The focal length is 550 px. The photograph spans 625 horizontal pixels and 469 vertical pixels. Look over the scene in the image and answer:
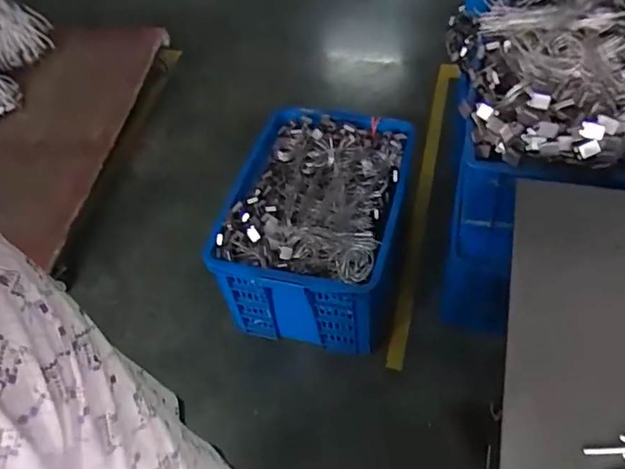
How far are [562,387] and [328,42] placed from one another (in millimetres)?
2004

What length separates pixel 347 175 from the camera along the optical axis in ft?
5.390

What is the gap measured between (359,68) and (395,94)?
19.3 cm

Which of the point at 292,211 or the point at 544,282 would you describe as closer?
the point at 544,282

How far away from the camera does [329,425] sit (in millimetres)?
1519

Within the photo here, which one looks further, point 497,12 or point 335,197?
point 335,197

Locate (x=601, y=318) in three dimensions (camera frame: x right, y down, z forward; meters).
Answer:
(0.361, 0.105, 0.674)

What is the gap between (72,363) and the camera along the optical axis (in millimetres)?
251

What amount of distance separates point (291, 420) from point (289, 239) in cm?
53.4

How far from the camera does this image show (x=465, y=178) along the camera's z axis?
111.2cm

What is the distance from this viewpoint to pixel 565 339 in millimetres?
648

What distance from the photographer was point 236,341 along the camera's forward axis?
172.5 centimetres

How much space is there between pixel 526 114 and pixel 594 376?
57.7cm

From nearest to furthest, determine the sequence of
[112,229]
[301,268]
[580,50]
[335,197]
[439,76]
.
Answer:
[580,50], [301,268], [335,197], [112,229], [439,76]

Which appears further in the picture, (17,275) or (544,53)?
(544,53)

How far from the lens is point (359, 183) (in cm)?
162.4

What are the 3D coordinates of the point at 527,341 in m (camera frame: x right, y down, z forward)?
(0.256, 0.127, 0.644)

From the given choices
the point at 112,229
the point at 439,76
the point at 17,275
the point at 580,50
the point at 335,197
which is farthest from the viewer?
the point at 439,76

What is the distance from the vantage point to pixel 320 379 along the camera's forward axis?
160.8cm

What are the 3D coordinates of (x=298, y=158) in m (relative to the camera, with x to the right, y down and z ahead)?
(-0.042, -0.228, 1.657)

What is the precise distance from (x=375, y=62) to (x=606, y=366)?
6.324ft

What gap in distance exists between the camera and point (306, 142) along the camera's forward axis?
1636 mm

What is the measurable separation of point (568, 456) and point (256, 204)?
103.6 cm
